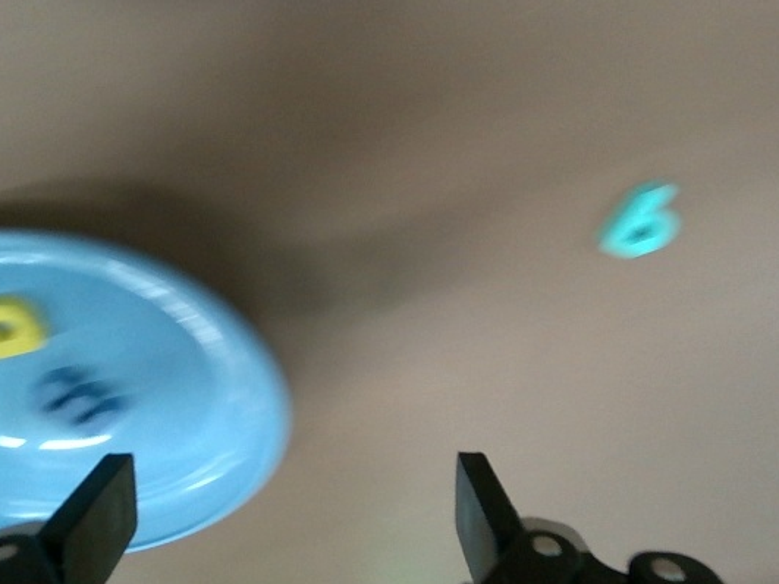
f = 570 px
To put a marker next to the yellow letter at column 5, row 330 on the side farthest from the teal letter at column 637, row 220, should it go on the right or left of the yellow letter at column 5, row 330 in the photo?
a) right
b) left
b)
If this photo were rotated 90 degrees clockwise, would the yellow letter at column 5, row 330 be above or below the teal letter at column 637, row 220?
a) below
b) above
b)
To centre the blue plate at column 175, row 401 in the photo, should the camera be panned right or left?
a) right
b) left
b)
